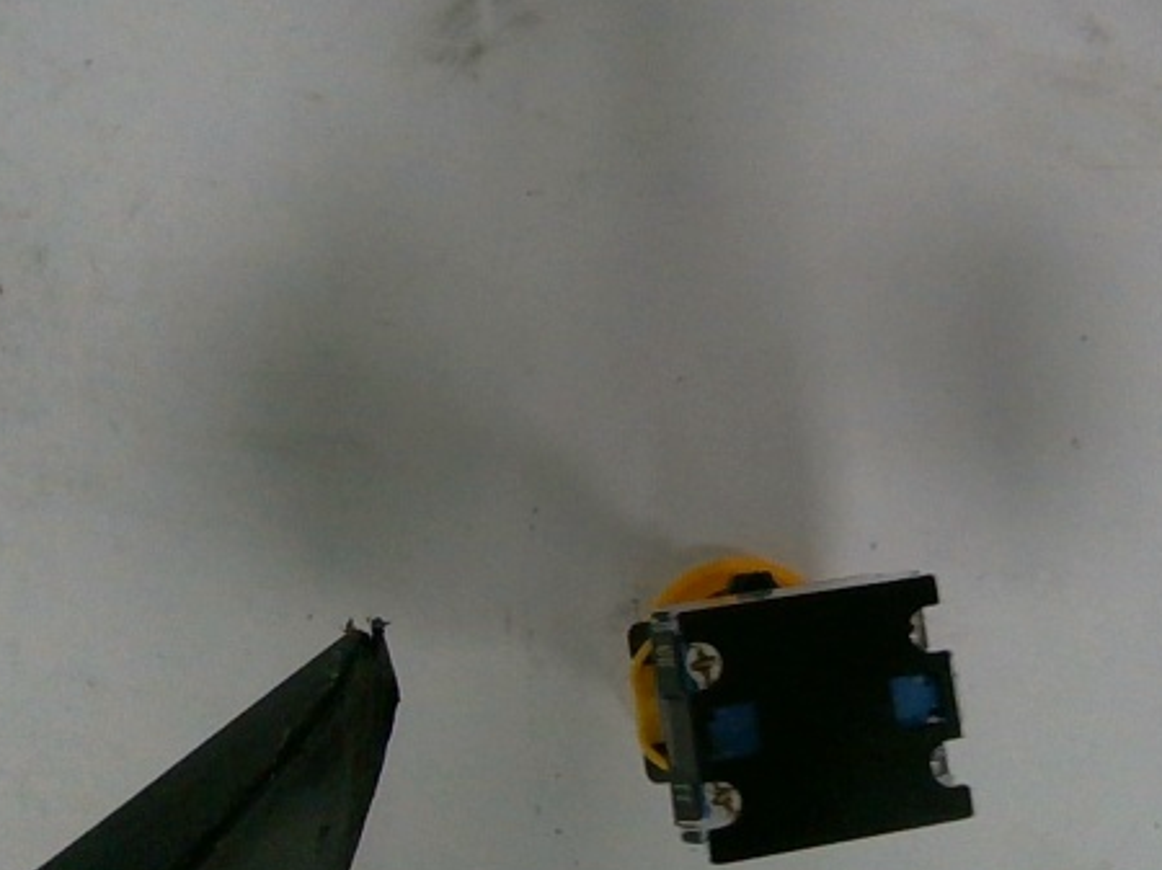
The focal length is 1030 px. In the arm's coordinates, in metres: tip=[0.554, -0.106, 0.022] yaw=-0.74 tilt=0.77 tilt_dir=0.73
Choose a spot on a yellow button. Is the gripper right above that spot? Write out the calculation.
Yellow button: pixel (804, 716)
Where the gripper would land: (757, 643)
Offset right in the image ≈ 0.006 m
Offset up in the image ≈ -0.008 m
Image right, in the arm's axes = (cos(yaw), sin(yaw)) = (cos(-0.74), sin(-0.74)) = (0.738, -0.674)
Image up, in the arm's axes = (-sin(yaw), cos(yaw)) = (0.674, 0.738)
Move = offset right × image right + offset up × image up = 0.006 × (0.738, -0.674) + (-0.008) × (0.674, 0.738) = (-0.001, -0.010) m
New position = tip + move = (0.554, -0.106) + (-0.001, -0.010) = (0.553, -0.116) m
Distance to move = √((-0.001)² + (-0.010)²) = 0.010 m
Lined up (within 0.02 m)? 0.010 < 0.02, so yes
